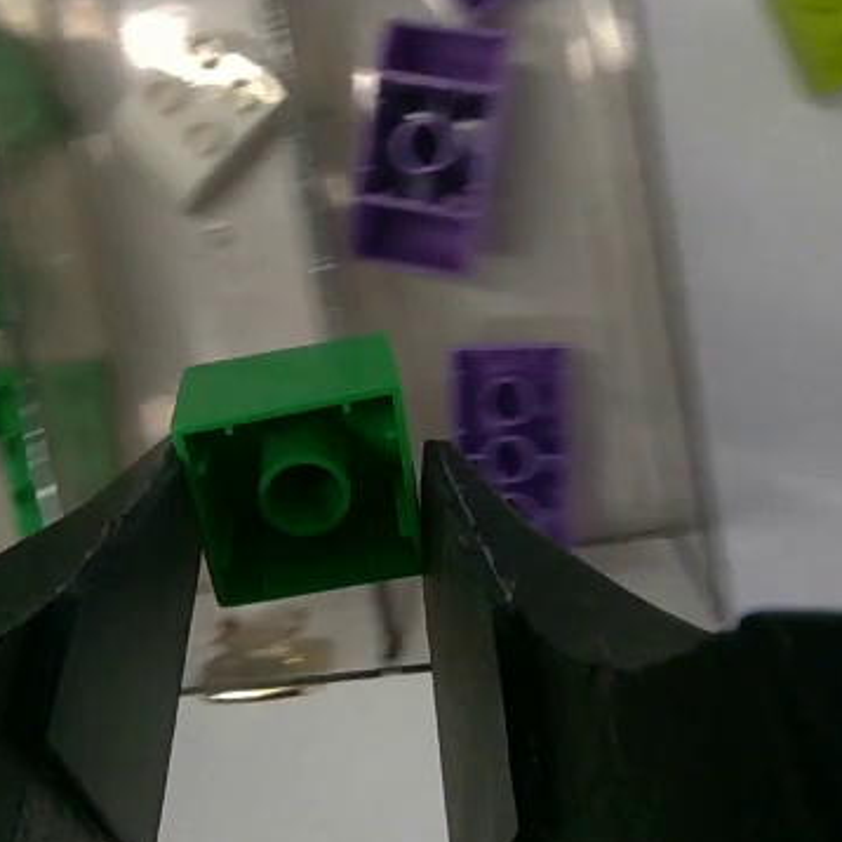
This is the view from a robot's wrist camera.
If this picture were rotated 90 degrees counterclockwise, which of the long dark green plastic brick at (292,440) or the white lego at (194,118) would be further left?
The white lego
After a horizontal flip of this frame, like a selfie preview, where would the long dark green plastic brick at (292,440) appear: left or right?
Right
